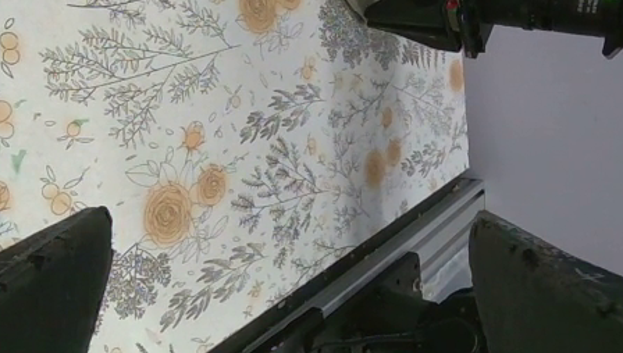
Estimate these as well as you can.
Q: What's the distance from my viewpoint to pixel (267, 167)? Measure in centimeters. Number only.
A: 46.7
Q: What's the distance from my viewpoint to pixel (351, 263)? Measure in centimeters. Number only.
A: 57.8
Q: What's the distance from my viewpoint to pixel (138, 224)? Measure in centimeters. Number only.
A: 37.3
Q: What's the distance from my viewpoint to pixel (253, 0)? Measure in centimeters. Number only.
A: 44.2
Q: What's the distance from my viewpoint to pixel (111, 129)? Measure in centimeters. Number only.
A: 35.2
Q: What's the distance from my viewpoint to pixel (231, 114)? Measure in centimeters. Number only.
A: 43.2
